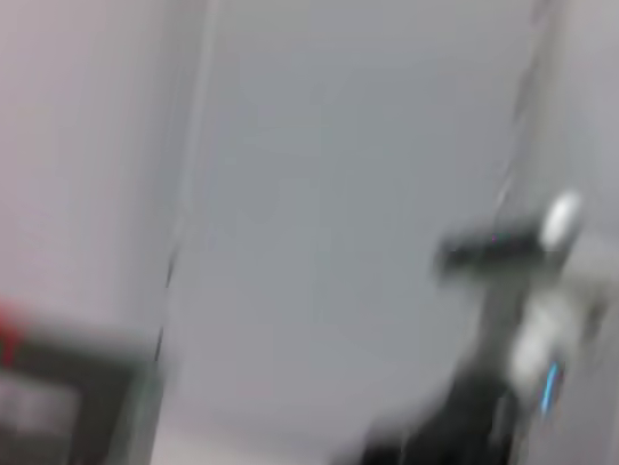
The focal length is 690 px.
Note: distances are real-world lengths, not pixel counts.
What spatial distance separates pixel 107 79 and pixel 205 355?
0.365 m

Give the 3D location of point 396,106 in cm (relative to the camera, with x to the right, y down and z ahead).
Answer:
(10.5, -15.2, 84.3)

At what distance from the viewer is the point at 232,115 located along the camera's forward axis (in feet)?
2.881

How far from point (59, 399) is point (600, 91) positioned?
0.677m

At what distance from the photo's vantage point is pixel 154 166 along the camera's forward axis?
2.668ft

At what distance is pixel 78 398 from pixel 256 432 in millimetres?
496

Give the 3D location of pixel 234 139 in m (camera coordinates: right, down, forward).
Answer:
(-0.094, -0.117, 0.877)

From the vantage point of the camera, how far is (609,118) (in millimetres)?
807

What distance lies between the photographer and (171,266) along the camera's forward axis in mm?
888

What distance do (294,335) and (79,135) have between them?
1.167 feet

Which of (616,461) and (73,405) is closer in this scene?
(73,405)

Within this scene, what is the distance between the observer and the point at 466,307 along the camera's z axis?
825 mm

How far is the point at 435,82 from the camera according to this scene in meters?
0.836

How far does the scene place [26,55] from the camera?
57.7cm

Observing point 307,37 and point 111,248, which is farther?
point 307,37

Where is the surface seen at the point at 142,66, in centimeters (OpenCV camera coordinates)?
(-18.0, -17.9, 75.3)

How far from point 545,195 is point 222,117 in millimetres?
403

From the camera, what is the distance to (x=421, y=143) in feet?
2.746

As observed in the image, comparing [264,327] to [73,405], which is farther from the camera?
[264,327]

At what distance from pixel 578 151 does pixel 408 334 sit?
28.9cm

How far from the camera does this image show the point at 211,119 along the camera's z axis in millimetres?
883

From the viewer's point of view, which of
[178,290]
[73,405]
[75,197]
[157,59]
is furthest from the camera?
[178,290]

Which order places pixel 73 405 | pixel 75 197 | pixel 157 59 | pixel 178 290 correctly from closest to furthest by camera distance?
1. pixel 73 405
2. pixel 75 197
3. pixel 157 59
4. pixel 178 290
